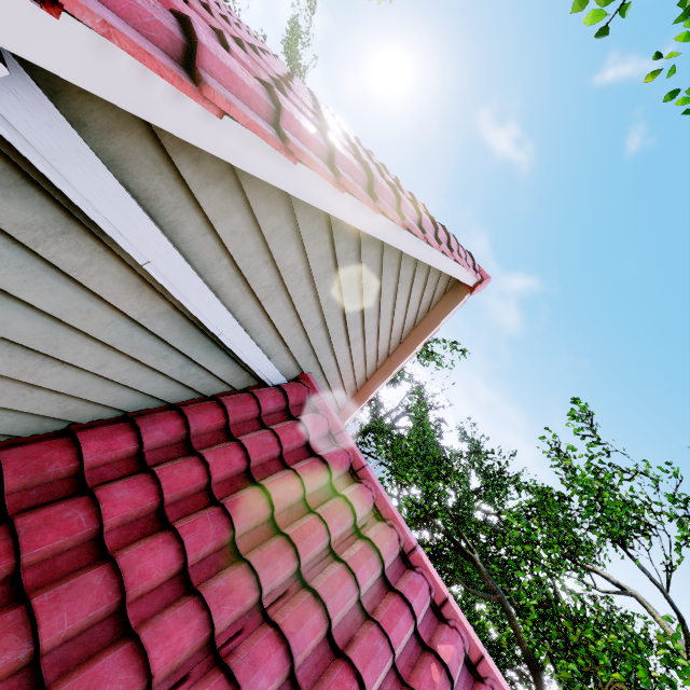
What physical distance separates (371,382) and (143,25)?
6.35 m

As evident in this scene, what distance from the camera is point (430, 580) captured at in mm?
3754

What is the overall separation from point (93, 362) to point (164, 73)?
197cm

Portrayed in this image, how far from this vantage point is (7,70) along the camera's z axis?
3.05ft

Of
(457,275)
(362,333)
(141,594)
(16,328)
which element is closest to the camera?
(16,328)

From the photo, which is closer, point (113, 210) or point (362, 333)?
point (113, 210)

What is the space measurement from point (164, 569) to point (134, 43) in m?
3.00

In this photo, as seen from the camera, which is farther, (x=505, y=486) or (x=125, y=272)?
(x=505, y=486)

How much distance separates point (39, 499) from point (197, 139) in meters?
2.67

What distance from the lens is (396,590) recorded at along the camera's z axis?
3.48 meters

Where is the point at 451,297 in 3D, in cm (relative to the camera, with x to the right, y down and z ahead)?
(166, -75, 538)

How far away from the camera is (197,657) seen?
236 cm

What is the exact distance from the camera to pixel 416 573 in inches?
148

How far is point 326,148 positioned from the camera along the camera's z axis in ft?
6.15

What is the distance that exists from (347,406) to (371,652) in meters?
5.03

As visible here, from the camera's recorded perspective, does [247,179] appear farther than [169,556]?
No

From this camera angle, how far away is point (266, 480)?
343 cm

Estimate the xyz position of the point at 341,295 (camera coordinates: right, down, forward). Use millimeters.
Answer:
(-39, -512, 3604)

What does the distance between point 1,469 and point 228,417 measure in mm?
1686

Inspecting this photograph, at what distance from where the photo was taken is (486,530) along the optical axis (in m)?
11.3

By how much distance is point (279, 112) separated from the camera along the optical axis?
1.56 meters

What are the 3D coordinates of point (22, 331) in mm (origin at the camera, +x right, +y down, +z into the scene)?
(-1762, -74, 1883)

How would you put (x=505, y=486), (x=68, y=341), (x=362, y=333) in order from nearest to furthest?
(x=68, y=341)
(x=362, y=333)
(x=505, y=486)
